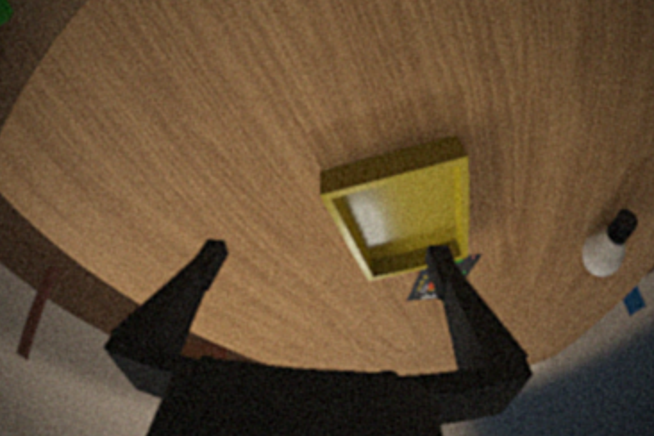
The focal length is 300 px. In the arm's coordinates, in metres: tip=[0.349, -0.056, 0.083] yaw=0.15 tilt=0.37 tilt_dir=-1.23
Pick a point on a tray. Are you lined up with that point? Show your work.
Tray: at (401, 206)
Where the gripper would land: (323, 154)
Gap right in the image ≈ 0.046 m
Gap up in the image ≈ -0.040 m
Image right, in the arm's axes = (cos(yaw), sin(yaw)) = (cos(0.15), sin(0.15)) = (0.989, 0.149)
Image up, in the arm's axes = (-sin(yaw), cos(yaw)) = (-0.149, 0.989)
Move = gap right × image right + gap up × image up = 0.046 × (0.989, 0.149) + (-0.040) × (-0.149, 0.989) = (0.051, -0.033) m
New position = tip + move = (0.349, -0.056) + (0.051, -0.033) = (0.400, -0.089) m
Length of the move = √(0.051² + (-0.033)²) = 0.061 m
Lined up (within 0.02 m)? 0.061 ≥ 0.02, so no
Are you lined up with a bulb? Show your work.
Bulb: at (610, 243)
Where the gripper would land: (323, 154)
Gap right in the image ≈ 0.261 m
Gap up in the image ≈ -0.087 m
Image right, in the arm's axes = (cos(yaw), sin(yaw)) = (cos(0.15), sin(0.15)) = (0.989, 0.149)
Image up, in the arm's axes = (-sin(yaw), cos(yaw)) = (-0.149, 0.989)
Move = gap right × image right + gap up × image up = 0.261 × (0.989, 0.149) + (-0.087) × (-0.149, 0.989) = (0.271, -0.047) m
New position = tip + move = (0.349, -0.056) + (0.271, -0.047) = (0.620, -0.103) m
Length of the move = √(0.271² + (-0.047)²) = 0.275 m
Lined up (within 0.02 m)? 0.275 ≥ 0.02, so no
